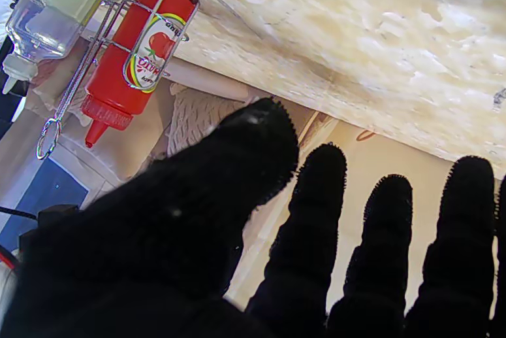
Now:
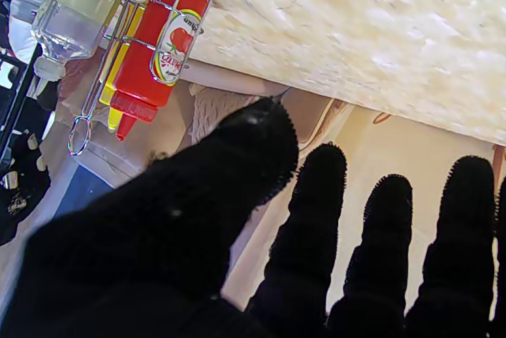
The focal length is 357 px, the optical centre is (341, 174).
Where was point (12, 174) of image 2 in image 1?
moved
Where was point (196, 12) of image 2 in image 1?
[180, 16]
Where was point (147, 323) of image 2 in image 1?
on the gripper
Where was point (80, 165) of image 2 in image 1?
[48, 159]
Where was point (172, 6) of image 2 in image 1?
[152, 9]
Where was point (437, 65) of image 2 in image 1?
[424, 95]
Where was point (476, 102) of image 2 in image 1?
[460, 133]
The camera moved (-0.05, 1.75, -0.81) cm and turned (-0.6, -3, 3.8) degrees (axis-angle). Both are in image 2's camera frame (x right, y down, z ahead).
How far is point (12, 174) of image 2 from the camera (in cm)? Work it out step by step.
In image 1: it moved, so can't triangulate
Depth by eye ~ 26.0 cm
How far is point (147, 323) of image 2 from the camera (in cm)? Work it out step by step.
In image 1: it moves with the camera, so can't triangulate
Depth by eye ~ 5.3 cm
